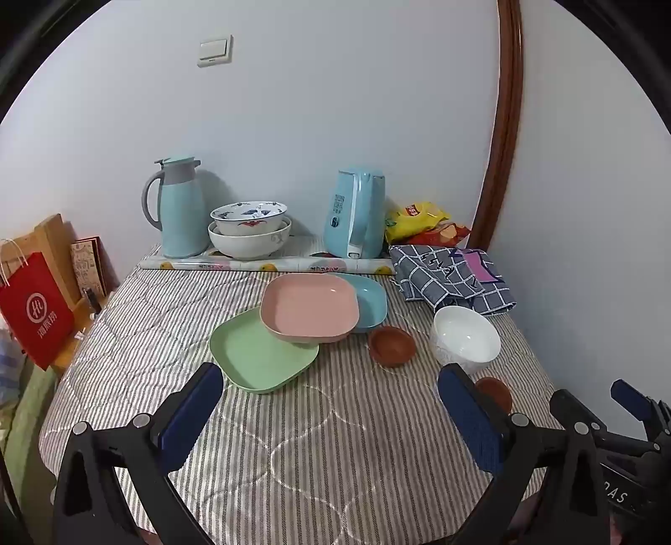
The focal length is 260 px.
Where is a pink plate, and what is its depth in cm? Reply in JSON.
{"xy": [309, 308], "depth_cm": 40.4}
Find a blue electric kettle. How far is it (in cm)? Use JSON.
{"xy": [357, 214], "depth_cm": 47.5}
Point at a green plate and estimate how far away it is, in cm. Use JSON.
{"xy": [262, 356], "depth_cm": 35.8}
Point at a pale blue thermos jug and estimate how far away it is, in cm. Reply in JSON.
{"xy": [178, 208], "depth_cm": 48.9}
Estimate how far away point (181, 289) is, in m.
0.463
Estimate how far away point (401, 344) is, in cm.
38.5
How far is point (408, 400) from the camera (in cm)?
32.1
